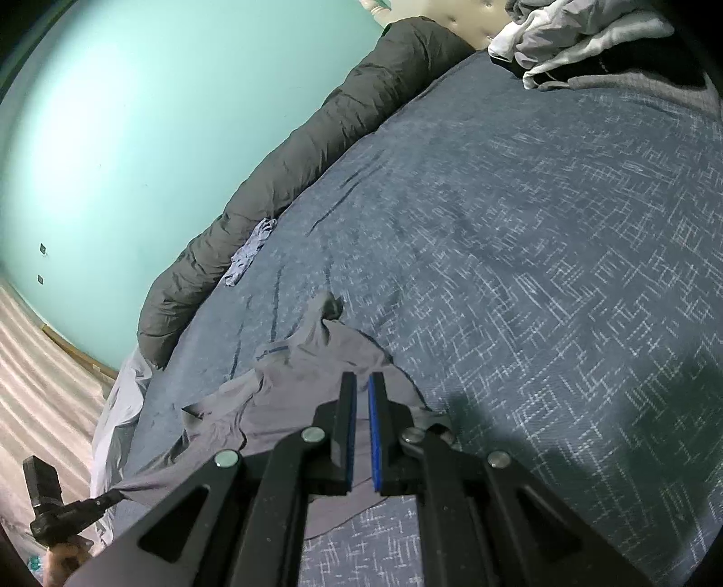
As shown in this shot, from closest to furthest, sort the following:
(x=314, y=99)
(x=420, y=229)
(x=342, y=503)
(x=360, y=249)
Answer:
(x=342, y=503), (x=420, y=229), (x=360, y=249), (x=314, y=99)

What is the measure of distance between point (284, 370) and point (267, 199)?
69.8cm

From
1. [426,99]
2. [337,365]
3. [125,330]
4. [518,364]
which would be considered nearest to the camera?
[518,364]

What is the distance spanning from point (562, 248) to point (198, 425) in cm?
51.4

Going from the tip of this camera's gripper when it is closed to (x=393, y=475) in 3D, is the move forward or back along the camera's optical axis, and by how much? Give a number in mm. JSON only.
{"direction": "back", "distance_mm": 63}

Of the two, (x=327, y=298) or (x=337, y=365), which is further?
(x=327, y=298)

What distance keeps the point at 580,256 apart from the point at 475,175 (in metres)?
0.168

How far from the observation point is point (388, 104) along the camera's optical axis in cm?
65.2

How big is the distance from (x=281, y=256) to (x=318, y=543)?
51.7 centimetres

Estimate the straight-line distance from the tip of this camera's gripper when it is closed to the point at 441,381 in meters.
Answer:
0.059

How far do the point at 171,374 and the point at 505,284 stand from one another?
0.986 metres

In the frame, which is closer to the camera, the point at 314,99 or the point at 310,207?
the point at 310,207

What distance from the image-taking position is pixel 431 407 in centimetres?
15.8

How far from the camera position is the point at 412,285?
0.235 m

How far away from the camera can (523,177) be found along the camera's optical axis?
0.197m

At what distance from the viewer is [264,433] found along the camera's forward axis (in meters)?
0.253

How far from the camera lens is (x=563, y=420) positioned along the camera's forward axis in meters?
0.093

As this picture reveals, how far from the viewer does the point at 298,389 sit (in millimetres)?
256

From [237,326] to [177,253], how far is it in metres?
0.967

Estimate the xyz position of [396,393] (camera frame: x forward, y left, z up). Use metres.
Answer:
(0.181, -0.023, -0.055)

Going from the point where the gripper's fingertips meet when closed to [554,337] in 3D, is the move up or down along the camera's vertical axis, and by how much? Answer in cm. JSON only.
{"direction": "up", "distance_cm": 2.3}

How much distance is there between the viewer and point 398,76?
58.6cm

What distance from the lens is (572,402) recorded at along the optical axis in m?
0.094

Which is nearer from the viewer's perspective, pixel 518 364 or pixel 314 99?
pixel 518 364

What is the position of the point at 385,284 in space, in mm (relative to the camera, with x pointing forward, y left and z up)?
(261, -22, 25)

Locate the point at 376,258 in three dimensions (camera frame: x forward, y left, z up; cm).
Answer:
(29.9, -1.5, 5.8)

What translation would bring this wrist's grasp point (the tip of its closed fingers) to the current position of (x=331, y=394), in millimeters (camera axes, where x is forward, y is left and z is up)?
(94, 26, -32)
